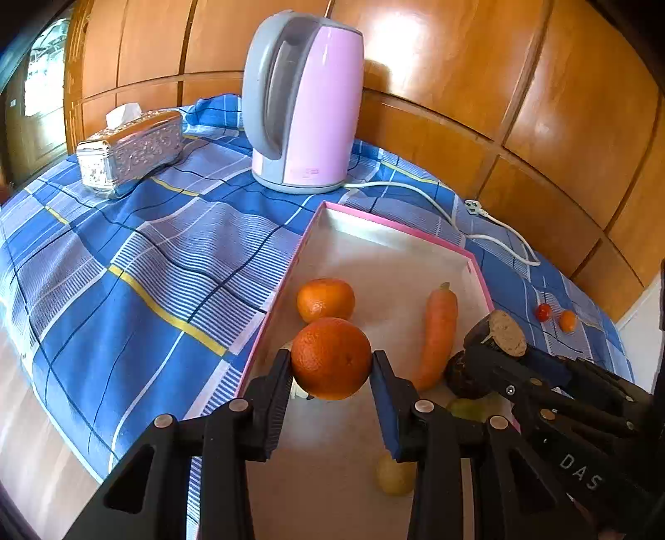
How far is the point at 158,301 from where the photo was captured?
0.163 meters

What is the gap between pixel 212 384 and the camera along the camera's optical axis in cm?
13.5

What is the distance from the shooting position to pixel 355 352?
105 mm

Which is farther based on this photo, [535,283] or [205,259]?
[535,283]

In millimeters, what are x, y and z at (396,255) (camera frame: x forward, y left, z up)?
(266, -71, 36)

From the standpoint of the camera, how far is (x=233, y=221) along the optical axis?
0.826ft

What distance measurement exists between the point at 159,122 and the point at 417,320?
17.48 inches

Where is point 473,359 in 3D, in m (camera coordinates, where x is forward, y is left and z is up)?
(0.120, -0.078, -0.038)

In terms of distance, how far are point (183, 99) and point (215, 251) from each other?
596 mm

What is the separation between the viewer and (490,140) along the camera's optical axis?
0.357 metres

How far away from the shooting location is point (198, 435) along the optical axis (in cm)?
6.4

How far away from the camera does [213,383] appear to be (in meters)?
0.136

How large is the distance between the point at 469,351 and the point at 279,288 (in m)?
0.121

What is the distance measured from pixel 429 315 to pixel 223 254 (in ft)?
0.606

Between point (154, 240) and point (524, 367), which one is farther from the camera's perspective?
point (154, 240)

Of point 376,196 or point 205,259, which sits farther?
point 376,196

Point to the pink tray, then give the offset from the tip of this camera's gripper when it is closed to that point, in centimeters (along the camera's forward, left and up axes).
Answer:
[396, 227], offset (13.2, -7.1, 10.1)

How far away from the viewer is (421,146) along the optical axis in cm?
41.4
